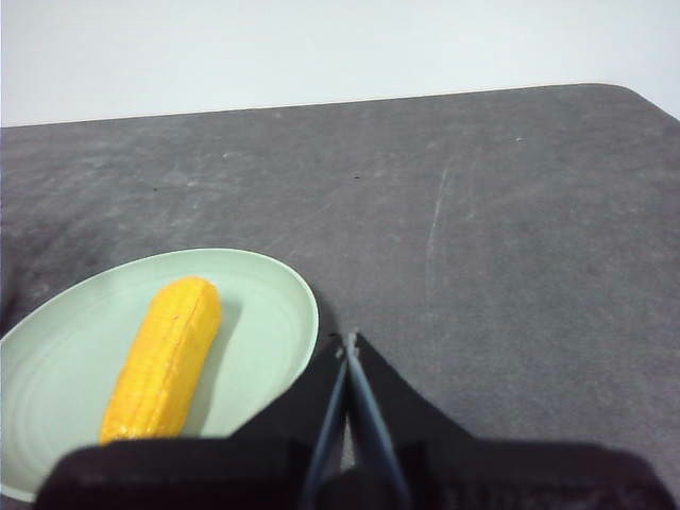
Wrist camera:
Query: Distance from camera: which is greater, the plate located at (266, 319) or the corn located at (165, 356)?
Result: I think the plate.
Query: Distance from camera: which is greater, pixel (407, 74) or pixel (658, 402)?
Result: I think pixel (407, 74).
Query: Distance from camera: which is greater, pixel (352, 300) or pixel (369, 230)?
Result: I think pixel (369, 230).
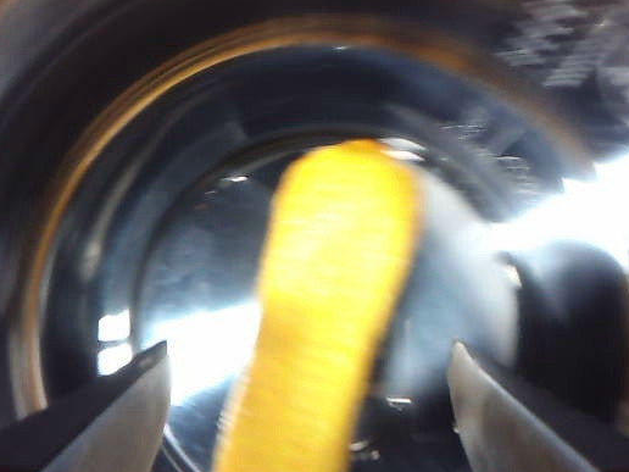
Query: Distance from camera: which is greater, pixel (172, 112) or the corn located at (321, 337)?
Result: I think pixel (172, 112).
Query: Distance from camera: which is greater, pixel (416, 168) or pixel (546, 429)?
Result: I think pixel (416, 168).
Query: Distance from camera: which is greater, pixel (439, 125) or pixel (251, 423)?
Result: I think pixel (439, 125).
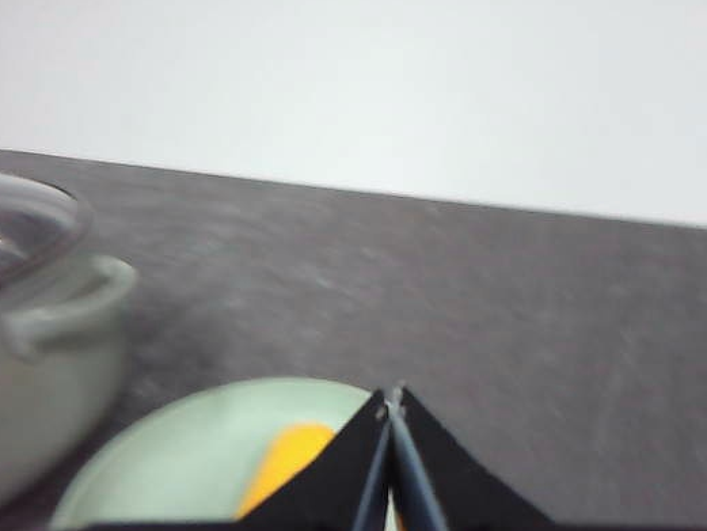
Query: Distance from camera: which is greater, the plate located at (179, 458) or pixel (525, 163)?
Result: I think pixel (525, 163).
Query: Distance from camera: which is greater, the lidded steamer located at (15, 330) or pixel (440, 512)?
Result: I think the lidded steamer located at (15, 330).
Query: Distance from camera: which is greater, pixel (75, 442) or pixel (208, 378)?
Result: I think pixel (208, 378).
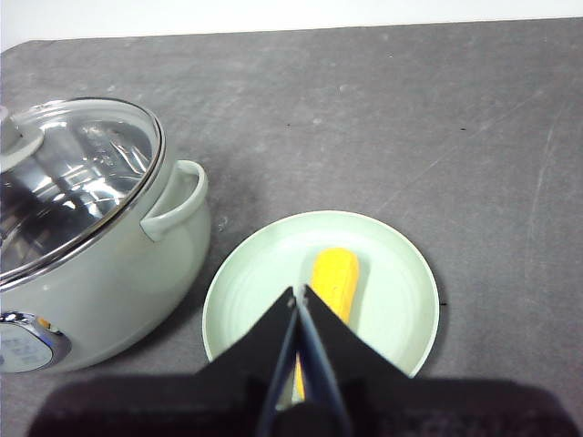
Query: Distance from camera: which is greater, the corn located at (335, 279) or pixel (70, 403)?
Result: I think the corn located at (335, 279).
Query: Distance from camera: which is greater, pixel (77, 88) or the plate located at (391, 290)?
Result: I think pixel (77, 88).
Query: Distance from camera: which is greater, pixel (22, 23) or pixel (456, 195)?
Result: I think pixel (22, 23).
